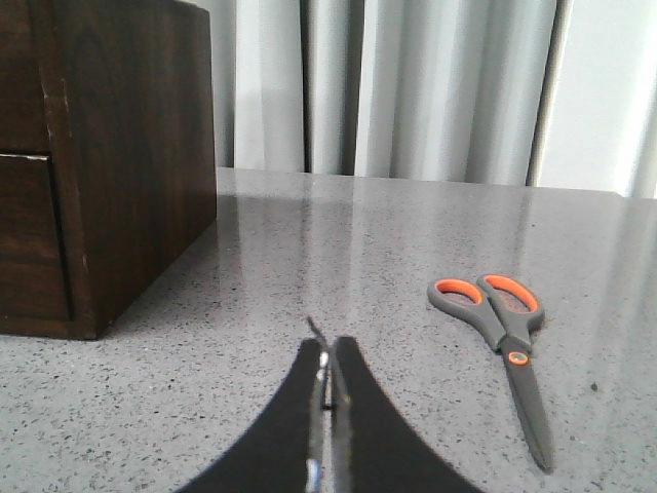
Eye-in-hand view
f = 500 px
[request] Is the scissors near <503, 344> leftward or rightward of the gripper? Tell me briefly.
[reply] Confirmed: right.
[request] How far ahead of the fingertips is the scissors near <503, 344>, measured along the gripper's pointing direction? Tell me briefly.
[reply] It's 0.171 metres.
